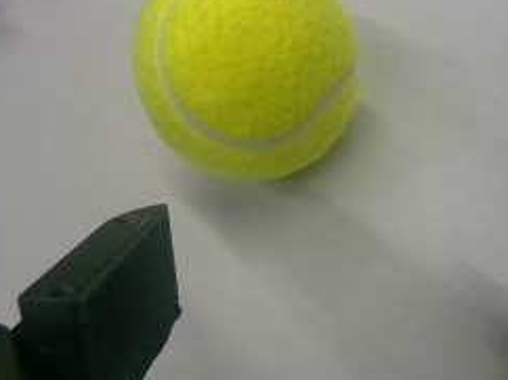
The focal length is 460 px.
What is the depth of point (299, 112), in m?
0.117
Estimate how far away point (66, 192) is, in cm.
19.3
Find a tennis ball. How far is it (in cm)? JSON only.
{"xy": [246, 49], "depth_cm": 10.7}
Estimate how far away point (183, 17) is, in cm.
10.9
